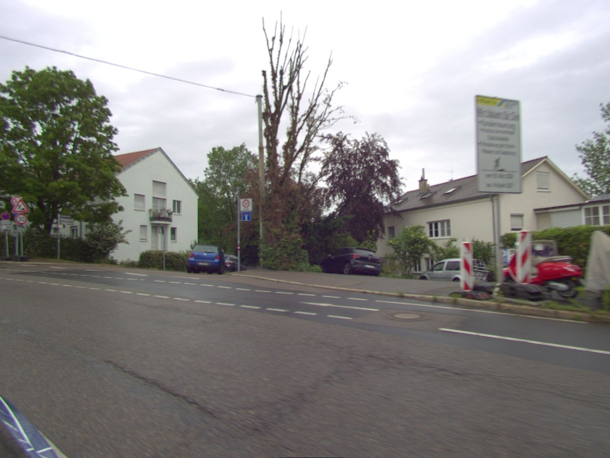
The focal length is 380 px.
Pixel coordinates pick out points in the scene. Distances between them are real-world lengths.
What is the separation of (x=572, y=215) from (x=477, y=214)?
5.30 metres

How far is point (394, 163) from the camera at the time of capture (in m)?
33.7

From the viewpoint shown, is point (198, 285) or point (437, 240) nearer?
point (198, 285)

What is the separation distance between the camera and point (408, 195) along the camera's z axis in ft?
126

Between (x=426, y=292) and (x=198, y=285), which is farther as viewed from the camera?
(x=198, y=285)

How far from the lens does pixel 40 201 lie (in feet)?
84.2

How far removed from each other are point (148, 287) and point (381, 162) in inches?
981

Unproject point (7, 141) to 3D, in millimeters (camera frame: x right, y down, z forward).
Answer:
(-21534, -6129, 28125)

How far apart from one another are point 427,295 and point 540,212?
20.1 meters

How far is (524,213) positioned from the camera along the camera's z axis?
24391mm

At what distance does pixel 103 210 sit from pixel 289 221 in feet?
47.3

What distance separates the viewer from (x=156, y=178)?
1432 inches

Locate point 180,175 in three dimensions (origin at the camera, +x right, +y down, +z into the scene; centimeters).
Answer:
(-1265, -524, 3896)

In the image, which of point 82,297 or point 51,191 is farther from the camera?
point 51,191

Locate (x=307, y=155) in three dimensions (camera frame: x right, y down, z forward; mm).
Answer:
(165, -3720, 19822)

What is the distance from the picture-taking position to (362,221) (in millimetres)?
31721

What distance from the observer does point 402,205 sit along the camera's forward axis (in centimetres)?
3522

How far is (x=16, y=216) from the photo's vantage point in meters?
25.7

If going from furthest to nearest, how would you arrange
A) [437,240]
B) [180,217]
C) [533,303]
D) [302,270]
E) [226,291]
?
1. [180,217]
2. [437,240]
3. [302,270]
4. [226,291]
5. [533,303]

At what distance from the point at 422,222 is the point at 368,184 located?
5235 mm

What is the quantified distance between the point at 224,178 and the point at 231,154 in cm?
386

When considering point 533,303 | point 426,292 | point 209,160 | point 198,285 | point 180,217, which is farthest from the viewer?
point 209,160

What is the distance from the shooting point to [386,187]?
30.8 meters
